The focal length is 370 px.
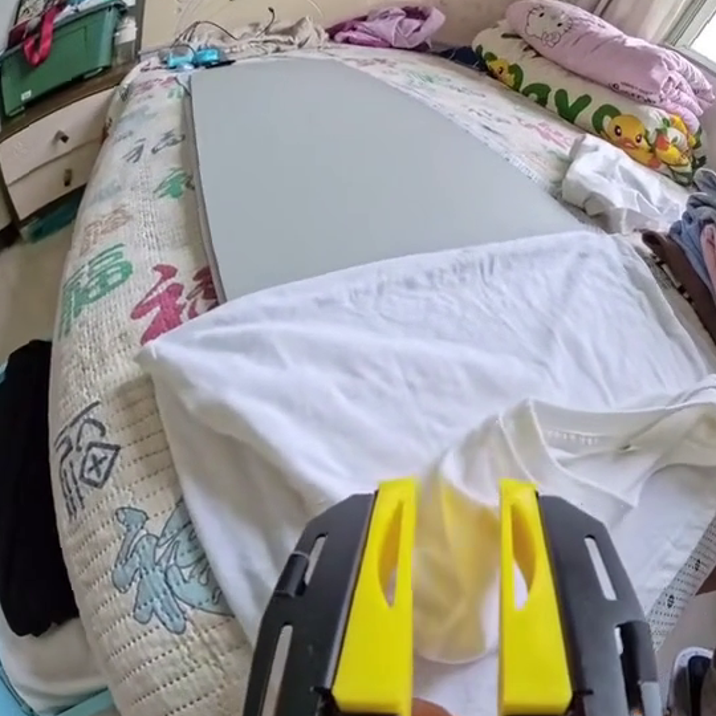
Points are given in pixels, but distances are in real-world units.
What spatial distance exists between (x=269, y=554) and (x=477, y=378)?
0.552ft

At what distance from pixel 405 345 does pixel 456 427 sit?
66 millimetres

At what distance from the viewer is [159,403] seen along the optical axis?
0.235 m

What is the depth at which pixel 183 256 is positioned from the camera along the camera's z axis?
1.136 ft

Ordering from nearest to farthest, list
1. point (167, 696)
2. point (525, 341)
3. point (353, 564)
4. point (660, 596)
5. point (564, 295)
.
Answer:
point (353, 564) < point (167, 696) < point (660, 596) < point (525, 341) < point (564, 295)

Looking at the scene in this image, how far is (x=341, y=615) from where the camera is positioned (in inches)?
2.58

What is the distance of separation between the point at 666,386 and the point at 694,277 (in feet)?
1.046

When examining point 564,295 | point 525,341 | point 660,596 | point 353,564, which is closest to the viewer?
point 353,564

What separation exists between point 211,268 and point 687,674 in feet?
2.940

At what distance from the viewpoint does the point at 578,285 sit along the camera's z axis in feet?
1.098

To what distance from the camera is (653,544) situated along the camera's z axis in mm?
169

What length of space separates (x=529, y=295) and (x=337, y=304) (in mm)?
168

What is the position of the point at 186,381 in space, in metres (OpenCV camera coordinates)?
(-0.099, 0.008, 0.209)

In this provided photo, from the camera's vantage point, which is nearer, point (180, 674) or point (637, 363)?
point (180, 674)

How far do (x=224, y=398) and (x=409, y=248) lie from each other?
0.219m

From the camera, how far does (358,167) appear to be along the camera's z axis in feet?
1.499

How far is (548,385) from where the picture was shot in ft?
0.805

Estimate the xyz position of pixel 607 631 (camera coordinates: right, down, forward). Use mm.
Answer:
(48, 52, 47)

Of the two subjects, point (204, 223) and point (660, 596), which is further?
point (204, 223)

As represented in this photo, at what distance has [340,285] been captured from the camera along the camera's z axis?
28.8 cm

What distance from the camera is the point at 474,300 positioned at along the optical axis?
295 mm

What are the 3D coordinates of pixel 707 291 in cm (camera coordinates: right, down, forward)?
(50.8, -15.0, 41.0)

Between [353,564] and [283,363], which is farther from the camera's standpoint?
[283,363]
